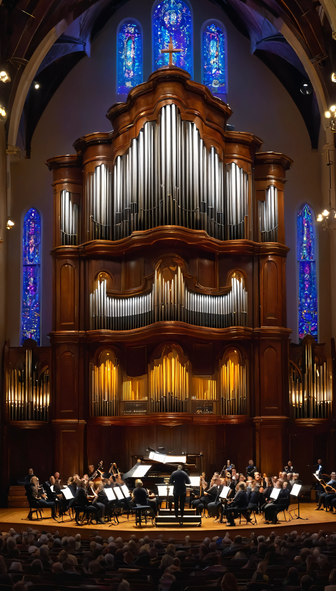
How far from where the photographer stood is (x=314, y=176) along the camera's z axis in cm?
2271

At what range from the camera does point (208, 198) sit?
1962cm

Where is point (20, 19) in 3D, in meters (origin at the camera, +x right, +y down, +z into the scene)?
(-3.82, -7.17, 18.81)

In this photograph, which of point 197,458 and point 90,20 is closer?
point 197,458

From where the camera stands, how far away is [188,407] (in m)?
18.6

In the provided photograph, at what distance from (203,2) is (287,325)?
10786mm

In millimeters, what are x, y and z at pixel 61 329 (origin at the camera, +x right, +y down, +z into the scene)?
(-2898, 913, 19877)

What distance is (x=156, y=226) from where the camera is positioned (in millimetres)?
19086

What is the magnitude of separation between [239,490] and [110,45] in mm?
15218

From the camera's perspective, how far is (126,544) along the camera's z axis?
30.7 feet

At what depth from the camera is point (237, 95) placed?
2319 centimetres

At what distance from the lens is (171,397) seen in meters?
18.6

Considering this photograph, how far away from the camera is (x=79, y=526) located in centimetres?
1509

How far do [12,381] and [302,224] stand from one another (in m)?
9.97

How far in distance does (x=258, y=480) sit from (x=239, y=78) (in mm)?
13074

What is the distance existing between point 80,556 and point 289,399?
11225 millimetres

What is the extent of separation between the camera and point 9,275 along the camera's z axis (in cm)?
2234

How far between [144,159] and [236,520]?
31.4 feet

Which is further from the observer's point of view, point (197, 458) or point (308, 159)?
point (308, 159)

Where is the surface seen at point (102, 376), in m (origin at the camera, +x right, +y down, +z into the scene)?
(-1.75, 2.16, 19.42)
